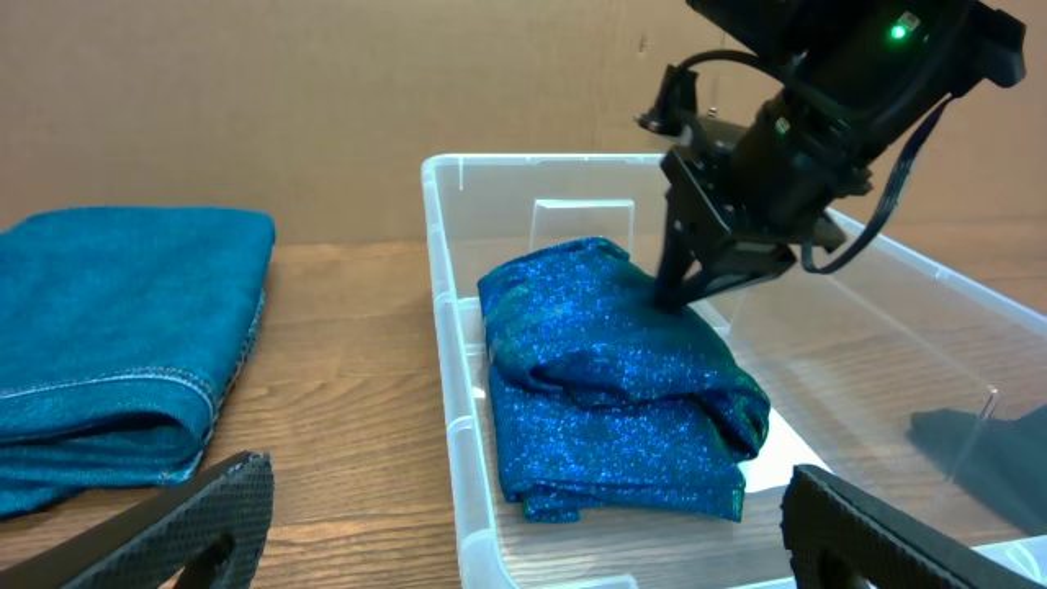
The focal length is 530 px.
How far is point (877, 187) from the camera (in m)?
0.72
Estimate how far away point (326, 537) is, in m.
0.27
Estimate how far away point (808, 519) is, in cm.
8.7
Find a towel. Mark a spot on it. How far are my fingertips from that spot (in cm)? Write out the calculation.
Where the fingertips would meet: at (521, 484), depth ≈ 9.5 cm
Towel: at (630, 409), depth ≈ 29.2 cm
Forward = object depth - fingertip depth = 29.2 - 9.5 = 19.7 cm
Right of the fingertips ≈ 5.8 cm
Down from the fingertips ≈ 2.9 cm
Distance = √(forward² + right² + down²) = √(19.7² + 5.8² + 2.9²) = 20.7 cm
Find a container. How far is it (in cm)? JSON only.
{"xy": [880, 342], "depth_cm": 33.0}
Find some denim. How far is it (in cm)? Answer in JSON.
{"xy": [133, 296], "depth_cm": 36.8}
